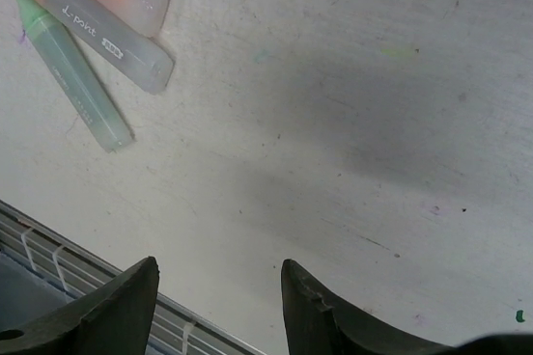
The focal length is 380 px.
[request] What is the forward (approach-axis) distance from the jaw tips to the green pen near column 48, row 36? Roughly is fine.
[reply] 13 centimetres
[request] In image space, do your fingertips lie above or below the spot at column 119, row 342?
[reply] Above
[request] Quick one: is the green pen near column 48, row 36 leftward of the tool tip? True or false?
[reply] True
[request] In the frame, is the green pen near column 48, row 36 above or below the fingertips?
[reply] Above
